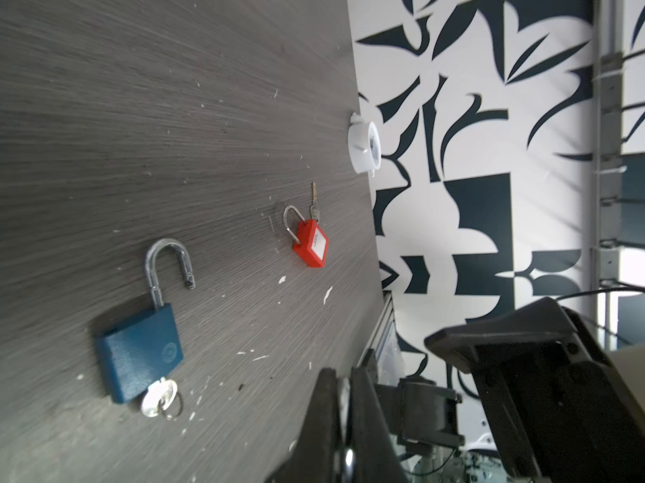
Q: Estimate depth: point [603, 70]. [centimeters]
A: ~43 centimeters
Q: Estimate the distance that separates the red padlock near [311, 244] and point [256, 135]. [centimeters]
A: ~12 centimeters
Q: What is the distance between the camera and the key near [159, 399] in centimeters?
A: ~17 centimeters
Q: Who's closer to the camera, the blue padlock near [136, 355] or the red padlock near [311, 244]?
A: the blue padlock
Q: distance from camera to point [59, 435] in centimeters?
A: ~14 centimeters
